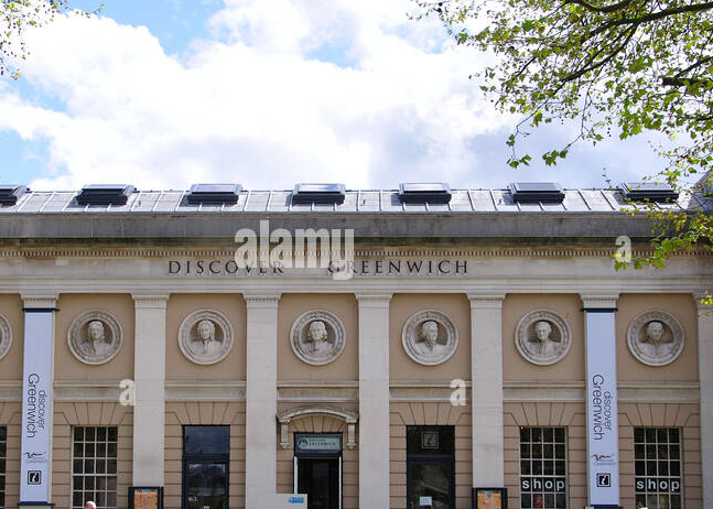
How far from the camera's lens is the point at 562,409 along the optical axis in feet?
91.3

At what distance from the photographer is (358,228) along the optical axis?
28.4m

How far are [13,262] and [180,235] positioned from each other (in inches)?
155

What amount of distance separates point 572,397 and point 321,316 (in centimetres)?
601

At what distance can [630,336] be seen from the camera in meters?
28.2

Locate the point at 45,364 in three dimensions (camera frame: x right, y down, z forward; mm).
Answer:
(-7167, 2527, 27717)

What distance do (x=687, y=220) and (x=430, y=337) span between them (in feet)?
41.9

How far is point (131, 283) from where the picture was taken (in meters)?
28.1

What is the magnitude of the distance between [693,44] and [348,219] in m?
15.9

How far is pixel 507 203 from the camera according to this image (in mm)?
31643

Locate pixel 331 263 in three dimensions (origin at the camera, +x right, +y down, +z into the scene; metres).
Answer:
(-0.59, 0.22, 28.18)

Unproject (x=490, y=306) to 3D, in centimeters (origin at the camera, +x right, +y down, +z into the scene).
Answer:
(308, 121, 2820)

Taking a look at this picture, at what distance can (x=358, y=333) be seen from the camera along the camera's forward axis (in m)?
28.1

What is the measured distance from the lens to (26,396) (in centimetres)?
2742

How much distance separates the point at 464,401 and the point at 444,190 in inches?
253

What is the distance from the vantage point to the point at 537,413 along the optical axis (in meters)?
27.8

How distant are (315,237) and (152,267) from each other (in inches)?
152

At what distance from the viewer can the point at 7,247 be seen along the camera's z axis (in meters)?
28.0
